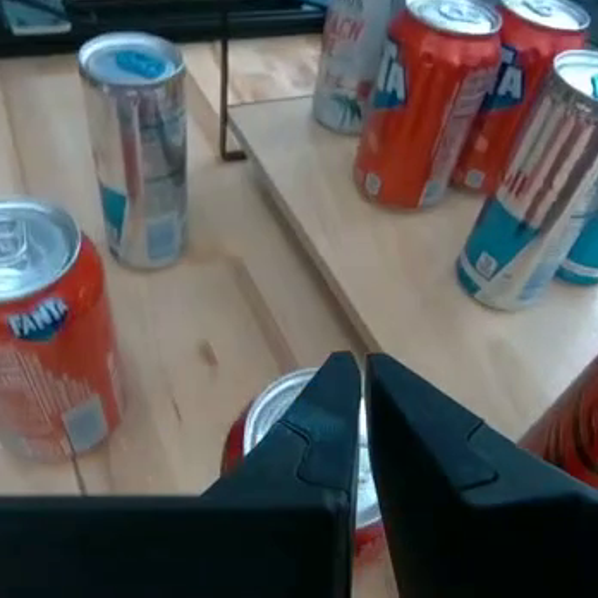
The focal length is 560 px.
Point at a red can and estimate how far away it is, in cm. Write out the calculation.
Position in the image: (439, 61)
Edges: (375, 86), (475, 112)
Size in the image = √((475 - 375)² + (112 - 86)²) = 103 px
Real size ≈ 5.9 cm
Depth = focal length · real size / size in the image = 560 · 5.9 / 103 = 32.1 cm
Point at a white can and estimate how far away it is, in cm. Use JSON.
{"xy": [354, 26], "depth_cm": 36.3}
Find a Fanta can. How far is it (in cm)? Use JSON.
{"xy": [16, 299], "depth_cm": 19.3}
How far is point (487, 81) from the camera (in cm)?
31.0
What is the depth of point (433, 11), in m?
0.298
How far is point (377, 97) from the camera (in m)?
0.328
